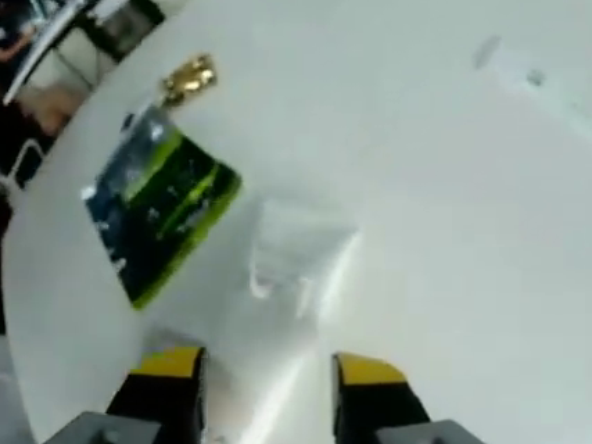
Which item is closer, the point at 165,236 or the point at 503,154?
the point at 503,154

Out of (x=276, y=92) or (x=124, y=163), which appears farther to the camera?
(x=124, y=163)

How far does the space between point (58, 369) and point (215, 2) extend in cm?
49.6

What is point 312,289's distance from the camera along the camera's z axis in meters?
0.147

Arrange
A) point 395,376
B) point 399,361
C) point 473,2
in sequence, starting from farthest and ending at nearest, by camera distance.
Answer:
point 473,2 → point 399,361 → point 395,376

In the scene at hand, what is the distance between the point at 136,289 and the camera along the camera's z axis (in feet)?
0.592

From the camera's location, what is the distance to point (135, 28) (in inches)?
57.42

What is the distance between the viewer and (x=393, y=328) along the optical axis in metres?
0.127

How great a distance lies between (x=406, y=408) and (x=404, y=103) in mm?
166

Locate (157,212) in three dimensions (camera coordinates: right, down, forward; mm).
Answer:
(-100, -6, 196)

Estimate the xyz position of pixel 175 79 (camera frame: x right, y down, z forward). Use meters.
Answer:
(-0.122, -0.148, 0.261)

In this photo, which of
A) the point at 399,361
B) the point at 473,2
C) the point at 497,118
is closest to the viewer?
the point at 399,361

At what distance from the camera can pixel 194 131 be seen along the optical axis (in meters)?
0.220

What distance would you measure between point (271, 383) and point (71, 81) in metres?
1.760

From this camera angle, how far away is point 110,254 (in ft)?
0.666

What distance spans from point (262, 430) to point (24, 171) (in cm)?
166.9

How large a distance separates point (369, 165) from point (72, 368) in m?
0.284

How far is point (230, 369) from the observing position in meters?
0.141

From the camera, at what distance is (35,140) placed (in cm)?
100.0

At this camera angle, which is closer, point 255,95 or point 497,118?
point 497,118

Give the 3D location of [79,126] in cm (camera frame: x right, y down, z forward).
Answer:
(-31.4, -14.0, 32.9)

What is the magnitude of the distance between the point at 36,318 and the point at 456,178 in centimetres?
40.4

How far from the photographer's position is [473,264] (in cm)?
12.5
